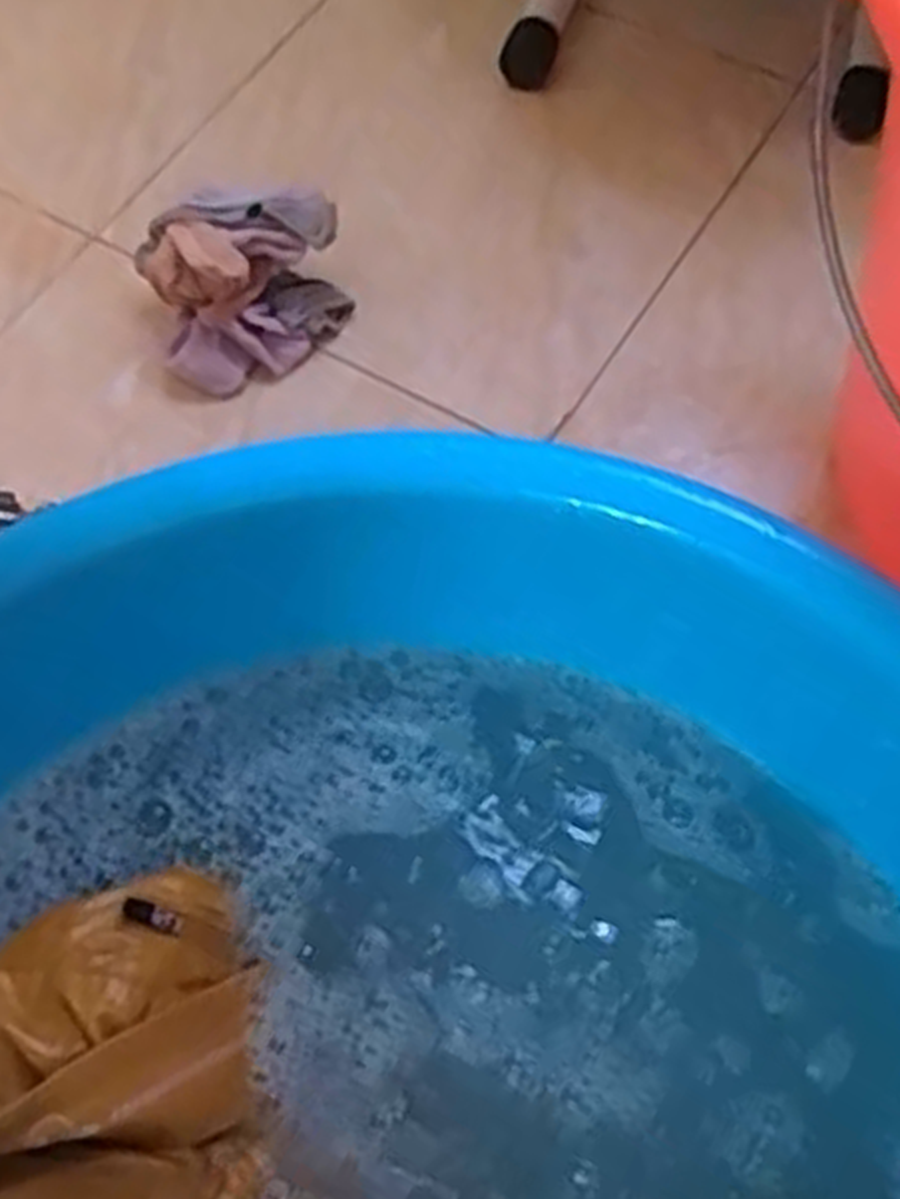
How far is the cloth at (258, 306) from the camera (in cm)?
64.7
